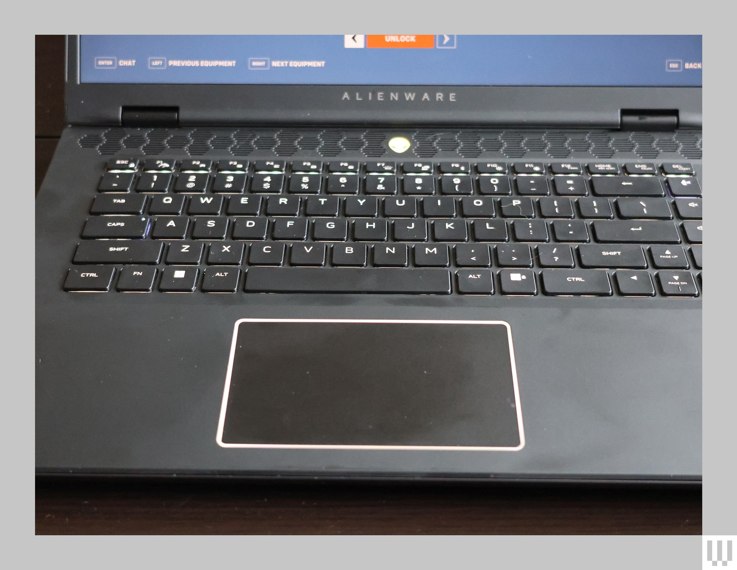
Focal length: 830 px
Report the depth value at the ctrl key at (x=89, y=278).
Options: 37.7 cm | 58.3 cm | 90.0 cm | 24.4 cm
37.7 cm
What would the ctrl key at (x=89, y=278) measure tip to tip?
2.2 cm
what is distance of the laptop keyboard to the camera
Options: 71.5 cm | 40.1 cm | 127.4 cm
40.1 cm
How much length does the laptop keyboard have?
Options: 29.7 cm | 61.2 cm
29.7 cm
